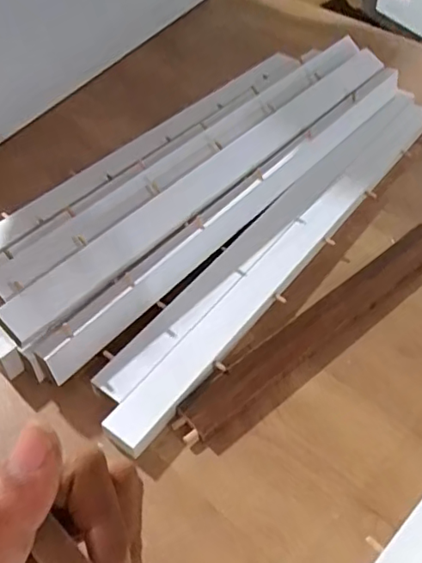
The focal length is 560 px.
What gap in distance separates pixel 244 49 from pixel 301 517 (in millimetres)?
1112

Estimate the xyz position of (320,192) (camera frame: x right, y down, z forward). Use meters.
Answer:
(0.168, -0.137, 0.874)

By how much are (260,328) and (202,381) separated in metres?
0.107

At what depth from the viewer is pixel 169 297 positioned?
72.8 cm

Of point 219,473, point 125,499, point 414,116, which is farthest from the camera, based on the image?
point 414,116

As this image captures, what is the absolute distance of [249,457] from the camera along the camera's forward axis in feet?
1.995

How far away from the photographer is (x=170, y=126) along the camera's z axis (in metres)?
0.956

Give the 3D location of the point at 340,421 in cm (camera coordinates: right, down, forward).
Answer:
(14.6, 15.8, 64.3)

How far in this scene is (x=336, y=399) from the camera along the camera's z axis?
66.0cm

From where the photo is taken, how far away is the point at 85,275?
0.669 m

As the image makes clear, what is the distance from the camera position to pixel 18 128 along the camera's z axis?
0.998 meters

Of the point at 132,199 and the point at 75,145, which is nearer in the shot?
the point at 132,199

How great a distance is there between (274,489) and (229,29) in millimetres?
1098

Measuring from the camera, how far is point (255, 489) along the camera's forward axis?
585 mm

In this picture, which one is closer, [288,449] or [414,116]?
[288,449]

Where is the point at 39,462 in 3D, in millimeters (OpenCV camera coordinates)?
(-57, 60, 186)

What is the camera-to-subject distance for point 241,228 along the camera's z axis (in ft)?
2.624

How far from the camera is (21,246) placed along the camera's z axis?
73.3 centimetres

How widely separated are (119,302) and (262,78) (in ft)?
1.912

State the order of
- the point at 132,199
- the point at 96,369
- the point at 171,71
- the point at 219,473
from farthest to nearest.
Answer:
1. the point at 171,71
2. the point at 132,199
3. the point at 96,369
4. the point at 219,473

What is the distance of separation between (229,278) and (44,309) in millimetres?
242

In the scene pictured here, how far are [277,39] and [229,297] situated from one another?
0.925 meters

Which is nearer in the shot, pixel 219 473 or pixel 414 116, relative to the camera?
pixel 219 473
